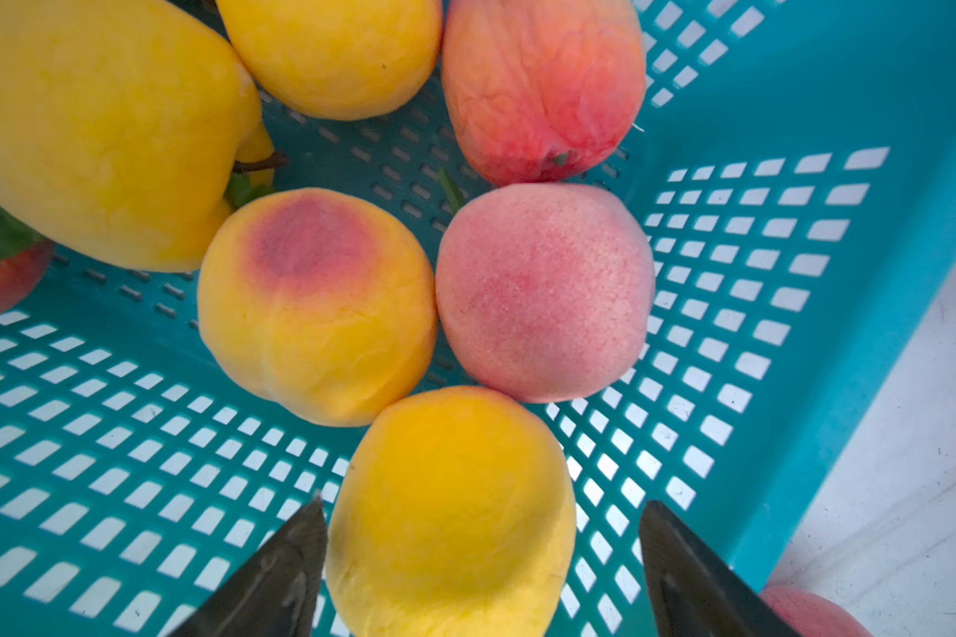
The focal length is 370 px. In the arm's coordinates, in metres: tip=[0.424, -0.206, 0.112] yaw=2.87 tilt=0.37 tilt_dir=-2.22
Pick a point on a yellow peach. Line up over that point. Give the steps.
Yellow peach: at (450, 509)
Going straight down, the gripper lands at: (475, 518)
Error right in the image ≈ -0.006 m
Error up in the image ≈ 0.003 m
Image right, in the arm's axes = (cos(yaw), sin(yaw)) = (cos(2.87), sin(2.87)) = (-0.963, 0.268)
Image up, in the arm's axes = (-sin(yaw), cos(yaw)) = (-0.268, -0.963)
Move = error right * image right + error up * image up = -0.006 * (-0.963, 0.268) + 0.003 * (-0.268, -0.963) = (0.005, -0.004) m
Goal = tip + move = (0.424, -0.206) + (0.005, -0.004) = (0.429, -0.210) m
Distance to move = sqrt(0.005^2 + (-0.004)^2) = 0.006 m
Lined up already (within 0.02 m)? 0.006 < 0.02, so yes
